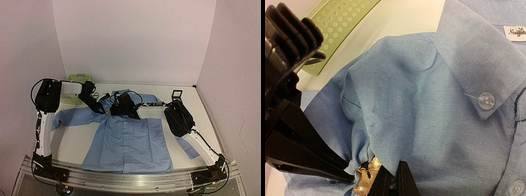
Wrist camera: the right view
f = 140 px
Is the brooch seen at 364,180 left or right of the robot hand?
left

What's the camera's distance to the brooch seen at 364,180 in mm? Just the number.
99

